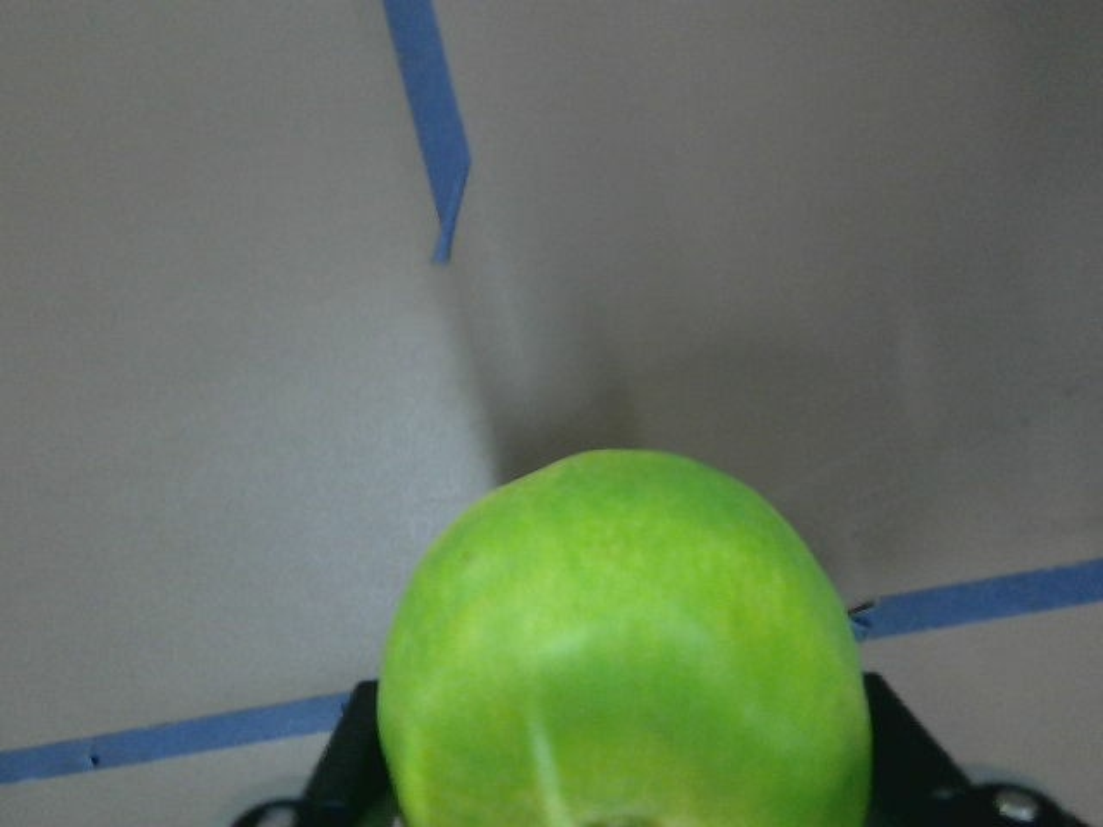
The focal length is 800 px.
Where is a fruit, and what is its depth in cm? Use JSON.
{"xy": [623, 650], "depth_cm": 11.1}
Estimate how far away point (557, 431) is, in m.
0.176
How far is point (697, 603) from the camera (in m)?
0.113
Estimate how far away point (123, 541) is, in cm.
19.7
